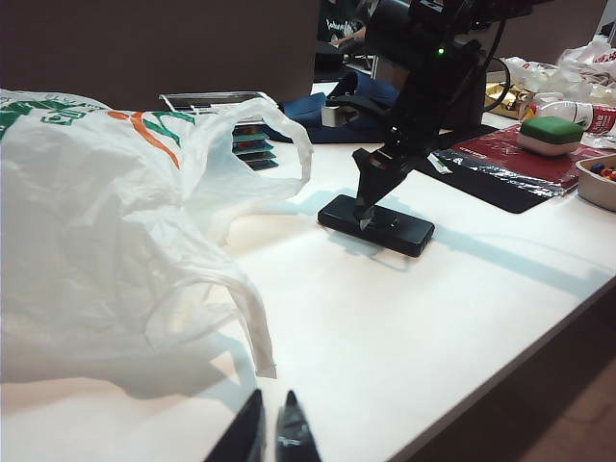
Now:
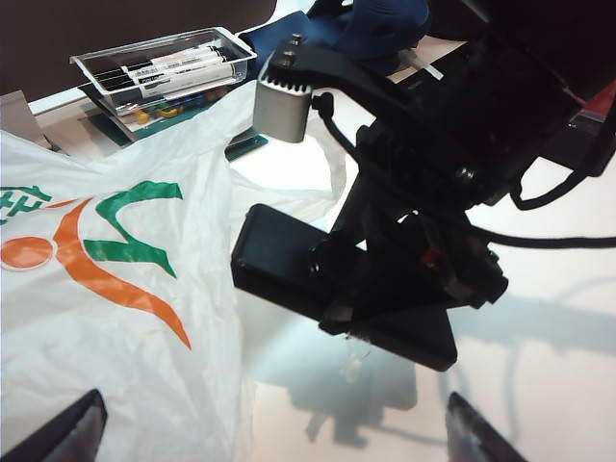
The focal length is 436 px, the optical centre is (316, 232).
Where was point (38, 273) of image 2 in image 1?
[121, 122]
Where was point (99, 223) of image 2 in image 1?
[151, 117]
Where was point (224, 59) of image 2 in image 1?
hidden
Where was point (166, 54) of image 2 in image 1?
[221, 103]
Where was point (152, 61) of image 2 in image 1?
[211, 105]
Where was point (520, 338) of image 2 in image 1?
[408, 282]
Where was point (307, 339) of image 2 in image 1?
[263, 259]
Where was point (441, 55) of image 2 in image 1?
hidden
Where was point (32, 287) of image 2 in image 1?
[117, 124]
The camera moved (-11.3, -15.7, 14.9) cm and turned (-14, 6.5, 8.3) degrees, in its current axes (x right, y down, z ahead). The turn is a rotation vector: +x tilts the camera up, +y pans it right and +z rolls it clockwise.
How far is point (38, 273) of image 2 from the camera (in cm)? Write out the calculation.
Match in image 1: (121, 122)
Lens distortion: small
With the camera's turn undone = (121, 122) rotated by (14, -6.5, -8.3) degrees = (11, 27)
Parallax in y = 27 - 273 = -246 px
Pixels from centre = 27 - 232 = -205 px
Depth = (focal length * move down - pixels from centre * move ahead) / parallax = (436 * (-15.7) - (-205) * 14.9) / (-246) = (-6845.2 - (-3054.5)) / (-246) = -3790.7 / (-246) = 15.4 cm
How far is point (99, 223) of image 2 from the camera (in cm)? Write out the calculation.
Match in image 1: (151, 117)
Lens distortion: small
With the camera's turn undone = (151, 117) rotated by (14, -6.5, -8.3) degrees = (45, 17)
Parallax in y = 17 - 223 = -206 px
Pixels from centre = 17 - 232 = -215 px
Depth = (focal length * move down - pixels from centre * move ahead) / parallax = (436 * (-15.7) - (-215) * 14.9) / (-206) = (-6845.2 - (-3203.5)) / (-206) = -3641.7 / (-206) = 17.7 cm
